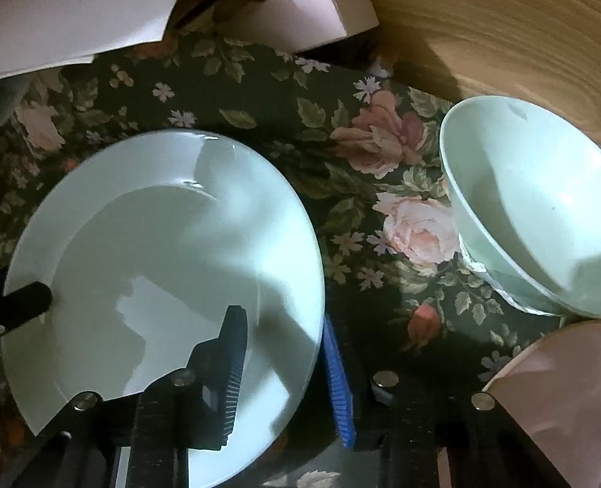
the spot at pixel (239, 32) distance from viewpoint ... 145 millimeters
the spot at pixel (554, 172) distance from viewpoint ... 170 millimeters
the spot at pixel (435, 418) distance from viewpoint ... 66 millimeters
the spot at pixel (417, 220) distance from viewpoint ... 172 millimeters
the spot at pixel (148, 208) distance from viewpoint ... 150 millimeters
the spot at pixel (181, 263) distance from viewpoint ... 142 millimeters
